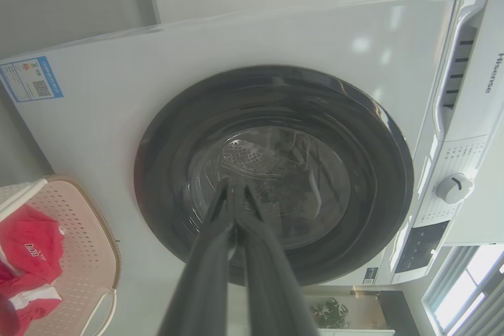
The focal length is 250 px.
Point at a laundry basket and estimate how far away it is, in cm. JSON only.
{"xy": [86, 225], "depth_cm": 51.7}
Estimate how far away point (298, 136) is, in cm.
42.6
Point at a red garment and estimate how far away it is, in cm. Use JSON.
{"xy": [27, 240], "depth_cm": 42.4}
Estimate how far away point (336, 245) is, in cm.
50.2
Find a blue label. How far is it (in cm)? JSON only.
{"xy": [30, 77], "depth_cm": 41.4}
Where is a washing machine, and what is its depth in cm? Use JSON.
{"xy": [109, 120], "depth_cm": 43.6}
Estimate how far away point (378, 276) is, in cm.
59.1
